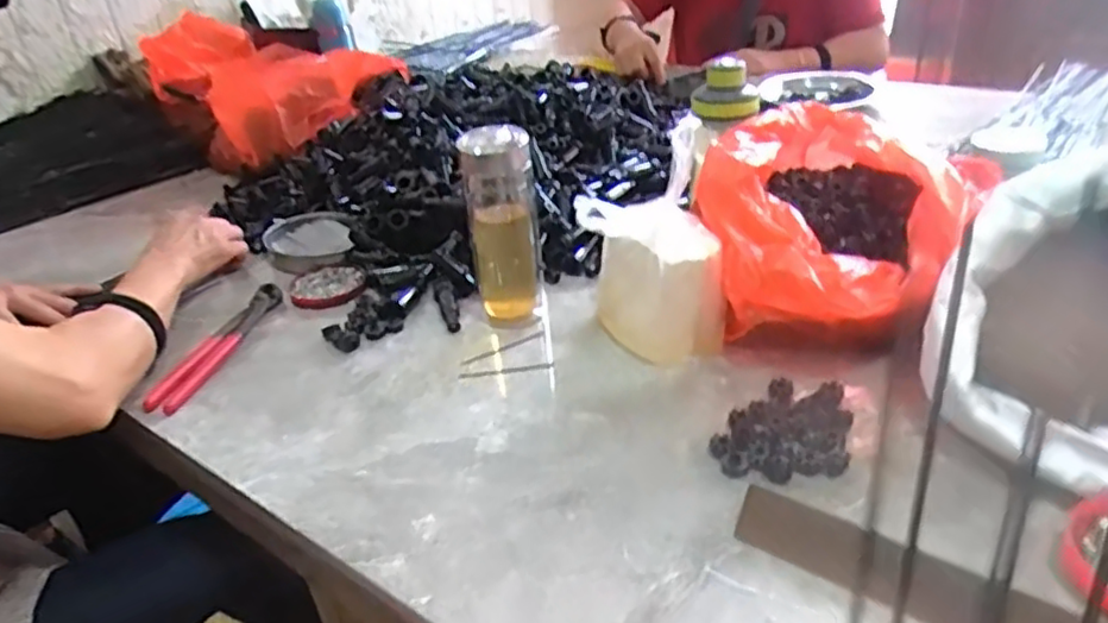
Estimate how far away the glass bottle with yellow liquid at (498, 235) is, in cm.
70.2
